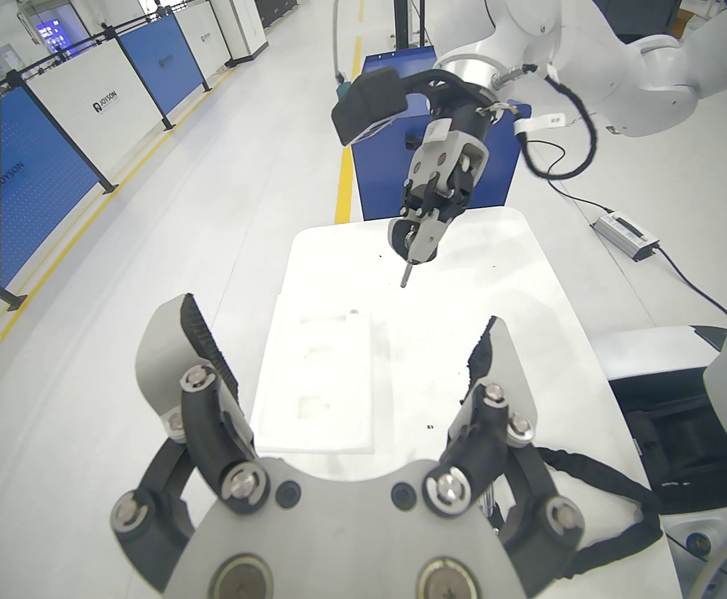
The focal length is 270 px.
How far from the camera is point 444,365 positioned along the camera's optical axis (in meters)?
0.48

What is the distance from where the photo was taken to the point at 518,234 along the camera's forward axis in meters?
0.62

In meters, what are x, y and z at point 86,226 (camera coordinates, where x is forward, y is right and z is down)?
(2.351, -2.400, -0.713)

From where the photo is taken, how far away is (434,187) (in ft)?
0.79

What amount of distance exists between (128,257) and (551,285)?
2456 mm

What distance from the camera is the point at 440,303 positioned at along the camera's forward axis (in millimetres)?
554

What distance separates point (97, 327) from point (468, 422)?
2139 millimetres

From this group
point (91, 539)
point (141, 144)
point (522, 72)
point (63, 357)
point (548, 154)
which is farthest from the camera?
point (141, 144)

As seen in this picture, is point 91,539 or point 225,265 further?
point 225,265

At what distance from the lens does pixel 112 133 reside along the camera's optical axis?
2709mm

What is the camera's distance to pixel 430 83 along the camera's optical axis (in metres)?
0.23

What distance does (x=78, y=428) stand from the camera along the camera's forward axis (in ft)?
3.91

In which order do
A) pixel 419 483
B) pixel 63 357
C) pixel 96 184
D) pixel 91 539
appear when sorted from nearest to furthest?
1. pixel 419 483
2. pixel 91 539
3. pixel 63 357
4. pixel 96 184

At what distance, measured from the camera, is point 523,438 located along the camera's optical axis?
7.7 centimetres

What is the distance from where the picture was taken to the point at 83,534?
0.92m

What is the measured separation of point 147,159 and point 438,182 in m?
4.01

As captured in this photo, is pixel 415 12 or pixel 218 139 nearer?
pixel 218 139

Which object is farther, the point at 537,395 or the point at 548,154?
the point at 548,154

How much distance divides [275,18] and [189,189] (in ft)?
19.59

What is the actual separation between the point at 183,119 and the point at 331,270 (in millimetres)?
4494

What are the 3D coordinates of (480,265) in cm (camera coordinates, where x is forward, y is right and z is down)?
(59.0, 28.9, -8.5)

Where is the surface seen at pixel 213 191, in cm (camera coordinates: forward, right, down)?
(223.4, -112.1, -94.3)

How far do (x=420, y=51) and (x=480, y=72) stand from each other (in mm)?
1032
